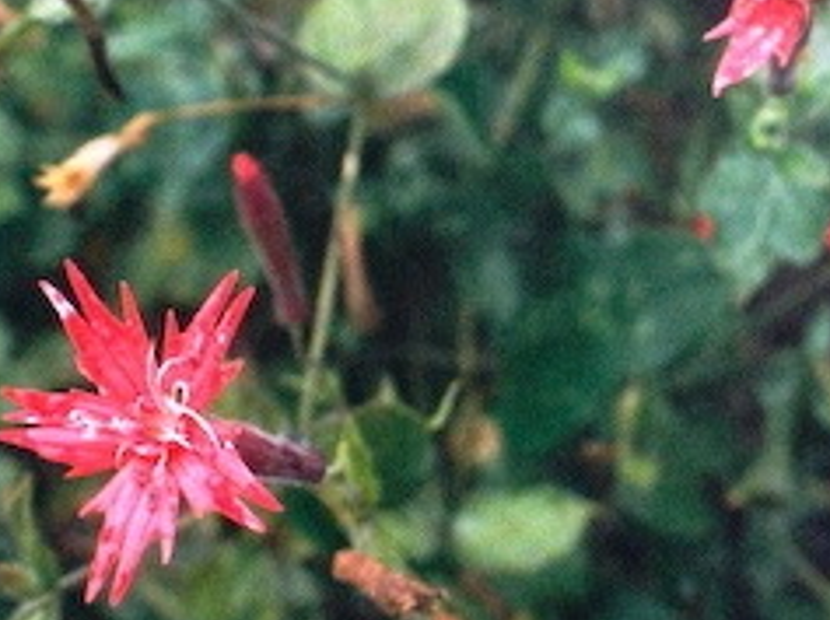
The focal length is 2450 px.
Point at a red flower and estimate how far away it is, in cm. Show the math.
Position in the image: (141, 422)
Edge pixels: (124, 597), (127, 288)
Apparent span = √((127 - 124)² + (597 - 288)²) = 309 px
Physical span ≈ 2.9 cm
Distance = focal length × physical span / apparent span = 2450 × 2.9 / 309 = 23.0 cm
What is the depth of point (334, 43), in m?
0.31
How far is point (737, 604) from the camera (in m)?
0.35
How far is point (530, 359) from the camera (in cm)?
31.5
